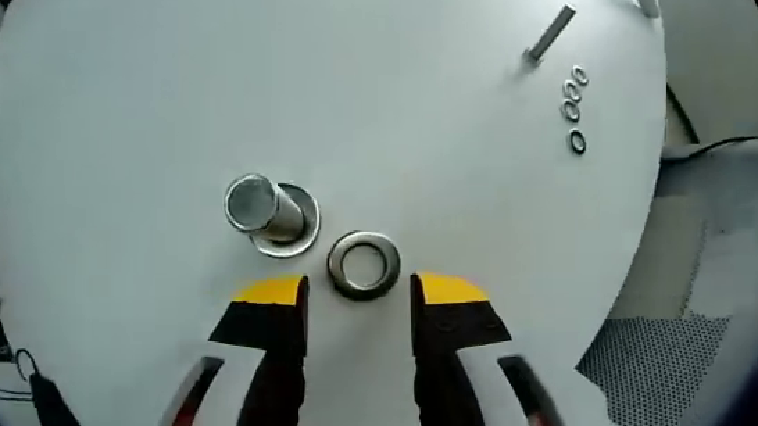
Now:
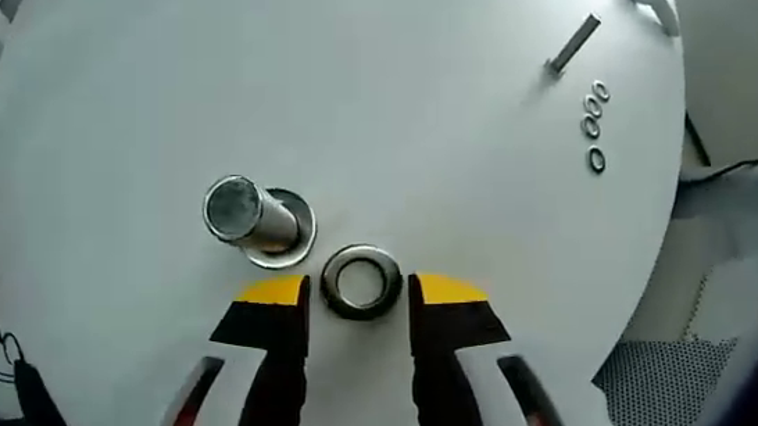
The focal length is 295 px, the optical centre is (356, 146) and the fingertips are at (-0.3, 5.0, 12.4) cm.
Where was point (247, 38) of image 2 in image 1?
[238, 38]
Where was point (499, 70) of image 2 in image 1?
[480, 59]
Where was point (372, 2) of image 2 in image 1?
out of view
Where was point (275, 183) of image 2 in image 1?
[280, 179]
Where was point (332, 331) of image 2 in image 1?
[334, 316]
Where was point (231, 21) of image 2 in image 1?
[220, 23]
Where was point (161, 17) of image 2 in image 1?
[149, 21]
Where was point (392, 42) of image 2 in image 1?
[378, 37]
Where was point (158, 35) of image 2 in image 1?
[148, 38]
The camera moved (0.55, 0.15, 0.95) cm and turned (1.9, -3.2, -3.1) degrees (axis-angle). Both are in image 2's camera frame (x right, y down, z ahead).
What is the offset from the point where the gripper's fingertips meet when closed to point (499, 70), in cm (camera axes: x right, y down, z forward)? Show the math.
Same point in image 1: (480, 59)
Lens distortion: too large to triangulate
Estimated depth ≈ 17.5 cm
Right of the camera ≈ 9.5 cm
Down from the camera ≈ -5.1 cm
From the fingertips = (right, down, depth) − fingertips = (9.5, -5.1, 17.5) − (-0.3, 5.0, 12.4) = (9.8, -10.1, 5.1) cm
Would the fingertips close on that exact spot? no
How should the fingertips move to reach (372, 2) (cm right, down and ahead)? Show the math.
Same point in image 1: out of view, so can't triangulate
Estimated depth ≈ 19.5 cm
Right of the camera ≈ 1.2 cm
Down from the camera ≈ -10.4 cm
From the fingertips = (right, down, depth) − fingertips = (1.2, -10.4, 19.5) − (-0.3, 5.0, 12.4) = (1.5, -15.4, 7.1) cm
Would the fingertips close on that exact spot? no
